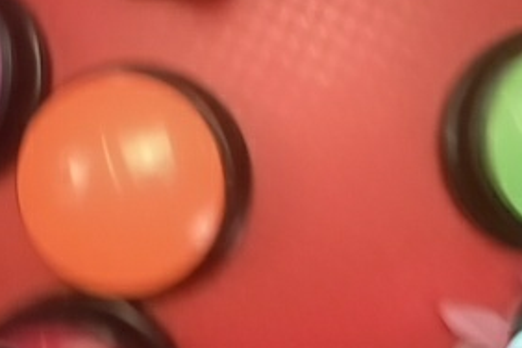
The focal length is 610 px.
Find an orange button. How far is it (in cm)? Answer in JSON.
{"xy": [123, 189], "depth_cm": 20.5}
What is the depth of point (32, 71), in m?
0.228
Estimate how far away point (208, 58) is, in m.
0.237
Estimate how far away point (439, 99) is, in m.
0.237
